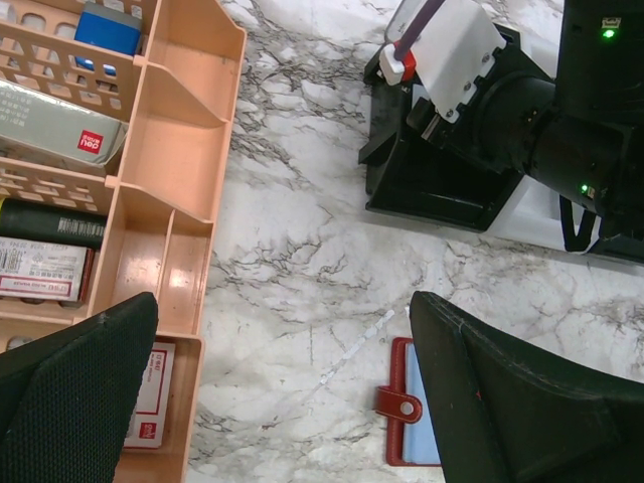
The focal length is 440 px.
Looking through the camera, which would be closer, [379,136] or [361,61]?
[379,136]

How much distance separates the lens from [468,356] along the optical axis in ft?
0.331

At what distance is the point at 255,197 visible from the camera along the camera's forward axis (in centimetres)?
36.3

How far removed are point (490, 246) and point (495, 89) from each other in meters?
0.188

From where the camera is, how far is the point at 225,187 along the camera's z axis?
0.356m

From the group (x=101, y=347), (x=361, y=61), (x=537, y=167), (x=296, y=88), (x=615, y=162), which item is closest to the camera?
(x=101, y=347)

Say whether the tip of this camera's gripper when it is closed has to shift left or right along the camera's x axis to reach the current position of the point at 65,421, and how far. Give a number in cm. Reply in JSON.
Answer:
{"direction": "left", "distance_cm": 4.0}

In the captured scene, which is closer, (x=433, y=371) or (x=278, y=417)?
(x=433, y=371)

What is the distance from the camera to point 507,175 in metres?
0.376

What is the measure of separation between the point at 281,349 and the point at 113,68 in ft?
0.767

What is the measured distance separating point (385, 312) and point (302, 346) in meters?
0.082

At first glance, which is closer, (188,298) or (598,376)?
(598,376)

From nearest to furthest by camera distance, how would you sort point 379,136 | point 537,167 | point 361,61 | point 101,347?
point 101,347 → point 537,167 → point 379,136 → point 361,61

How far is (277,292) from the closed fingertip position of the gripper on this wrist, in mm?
207

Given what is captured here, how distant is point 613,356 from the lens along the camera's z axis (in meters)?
0.466

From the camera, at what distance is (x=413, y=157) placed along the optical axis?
0.348 m

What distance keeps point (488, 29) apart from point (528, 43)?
0.604ft

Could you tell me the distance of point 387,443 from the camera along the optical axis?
0.357 metres

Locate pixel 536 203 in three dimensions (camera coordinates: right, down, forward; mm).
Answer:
(228, -40, 471)

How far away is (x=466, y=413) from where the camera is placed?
102 mm

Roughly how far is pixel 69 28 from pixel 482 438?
0.394m

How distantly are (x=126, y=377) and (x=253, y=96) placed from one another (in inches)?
12.27

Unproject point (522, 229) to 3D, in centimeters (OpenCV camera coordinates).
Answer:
(18.5, -1.1, 41.0)

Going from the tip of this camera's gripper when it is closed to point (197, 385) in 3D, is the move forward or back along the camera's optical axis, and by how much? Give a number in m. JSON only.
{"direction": "forward", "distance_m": 0.086}

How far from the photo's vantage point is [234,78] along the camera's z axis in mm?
351

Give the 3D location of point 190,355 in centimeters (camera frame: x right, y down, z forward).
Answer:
(-8.7, 7.6, 28.4)

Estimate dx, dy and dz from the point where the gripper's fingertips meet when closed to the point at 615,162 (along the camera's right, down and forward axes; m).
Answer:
(0.163, -0.061, 0.079)
